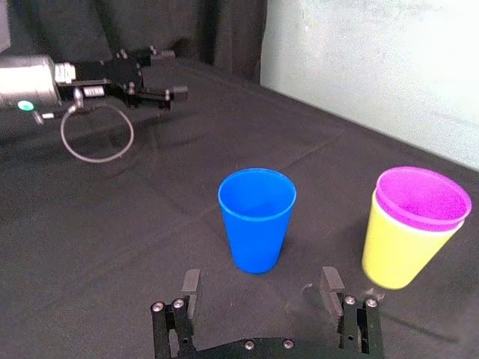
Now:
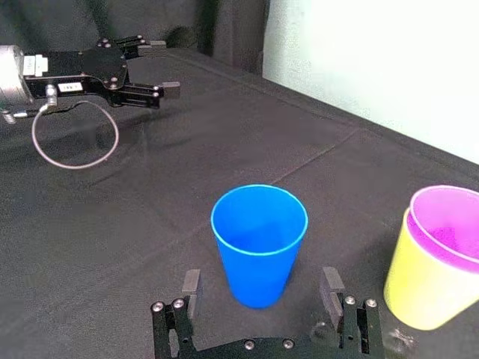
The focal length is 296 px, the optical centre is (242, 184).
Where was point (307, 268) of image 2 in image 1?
[298, 243]
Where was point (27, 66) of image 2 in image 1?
[58, 74]
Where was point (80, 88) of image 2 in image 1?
[102, 93]
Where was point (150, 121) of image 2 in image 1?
[159, 123]
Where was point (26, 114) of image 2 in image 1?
[53, 115]
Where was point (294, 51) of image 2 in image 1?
[290, 60]
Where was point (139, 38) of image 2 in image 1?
[152, 50]
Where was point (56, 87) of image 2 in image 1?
[82, 91]
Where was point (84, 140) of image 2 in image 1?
[99, 140]
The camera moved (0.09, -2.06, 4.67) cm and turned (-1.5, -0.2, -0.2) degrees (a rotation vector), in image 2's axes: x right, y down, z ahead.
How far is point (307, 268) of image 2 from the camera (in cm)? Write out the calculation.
In image 1: (298, 243)
Lens distortion: small
Without the rotation = (298, 243) rotated by (1.5, 0.2, 0.2) degrees = (299, 235)
Parallax in y = 235 - 268 = -33 px
Pixels from centre = 235 - 184 = 51 px
Depth = (focal length × move down - pixels from centre × move ahead) / parallax = (296 × (-2.06) - 51 × 4.67) / (-33) = (-609.76 - 238.17) / (-33) = -847.93 / (-33) = 25.7 cm
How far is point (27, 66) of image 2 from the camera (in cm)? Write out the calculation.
In image 1: (58, 74)
Lens distortion: small
Without the rotation = (58, 74) rotated by (1.5, 0.2, 0.2) degrees = (58, 65)
Parallax in x = 58 - 27 = 31 px
Pixels from centre = 58 - 242 = -184 px
Depth = (focal length × move right - pixels from centre × move ahead) / parallax = (296 × 0.09 - (-184) × 4.67) / 31 = (26.64 - (-859.28)) / 31 = 885.92 / 31 = 28.6 cm
